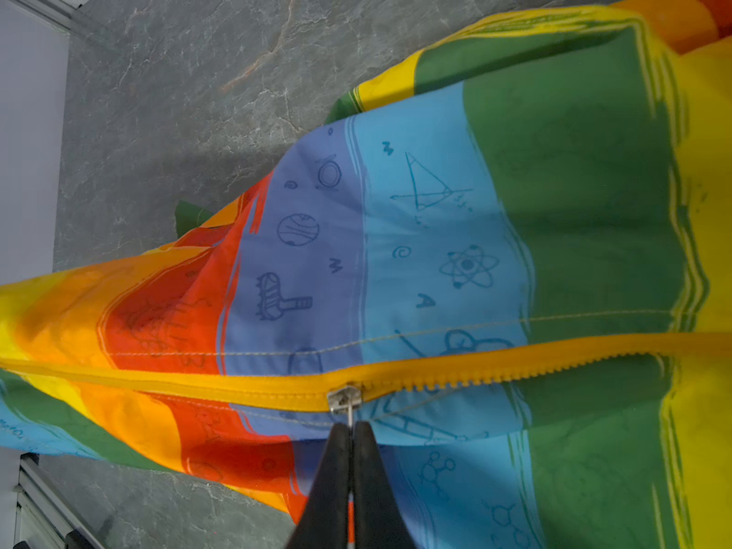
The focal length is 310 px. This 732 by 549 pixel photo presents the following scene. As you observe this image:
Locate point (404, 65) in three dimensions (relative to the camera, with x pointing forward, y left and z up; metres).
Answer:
(0.155, -0.019, 0.100)

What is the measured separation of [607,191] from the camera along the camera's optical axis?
0.119 meters

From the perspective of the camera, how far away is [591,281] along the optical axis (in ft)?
0.374

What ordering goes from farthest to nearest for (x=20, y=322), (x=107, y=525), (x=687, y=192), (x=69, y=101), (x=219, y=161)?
(x=69, y=101)
(x=107, y=525)
(x=219, y=161)
(x=20, y=322)
(x=687, y=192)

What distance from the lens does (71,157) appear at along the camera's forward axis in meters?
0.462

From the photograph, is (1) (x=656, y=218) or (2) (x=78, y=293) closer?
(1) (x=656, y=218)

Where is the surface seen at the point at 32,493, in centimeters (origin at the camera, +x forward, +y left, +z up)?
(48.7, 54.9, -33.7)

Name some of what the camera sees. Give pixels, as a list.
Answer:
- orange zipper [190, 382]

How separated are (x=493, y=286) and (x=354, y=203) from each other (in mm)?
67

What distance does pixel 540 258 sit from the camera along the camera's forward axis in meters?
0.117

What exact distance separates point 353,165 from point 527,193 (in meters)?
0.074

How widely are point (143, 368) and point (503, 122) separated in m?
0.172

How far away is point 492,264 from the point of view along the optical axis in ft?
0.384

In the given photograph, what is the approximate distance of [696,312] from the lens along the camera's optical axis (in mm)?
113

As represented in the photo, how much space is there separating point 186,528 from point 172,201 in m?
0.320

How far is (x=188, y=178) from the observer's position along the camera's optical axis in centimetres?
31.8

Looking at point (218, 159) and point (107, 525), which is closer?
point (218, 159)

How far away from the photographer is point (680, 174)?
0.115 metres
